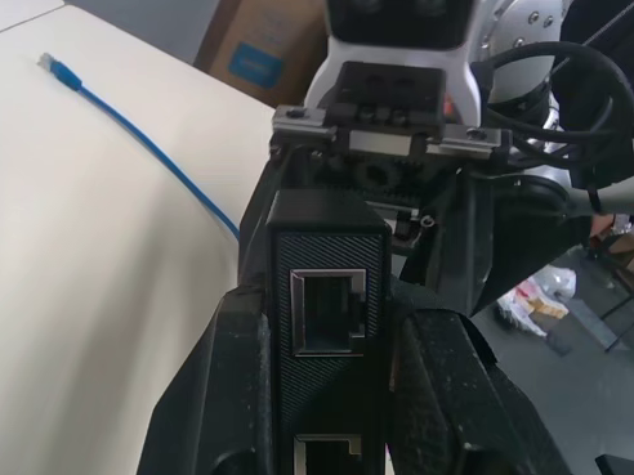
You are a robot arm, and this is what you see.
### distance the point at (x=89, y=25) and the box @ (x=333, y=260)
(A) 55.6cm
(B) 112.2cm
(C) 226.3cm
A

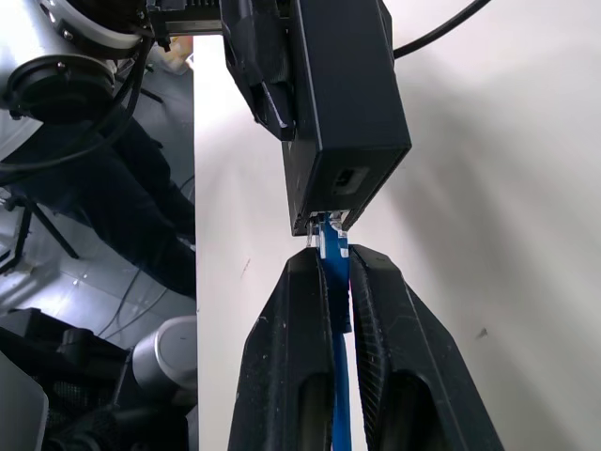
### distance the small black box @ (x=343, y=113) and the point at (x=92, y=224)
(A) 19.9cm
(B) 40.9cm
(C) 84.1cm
C

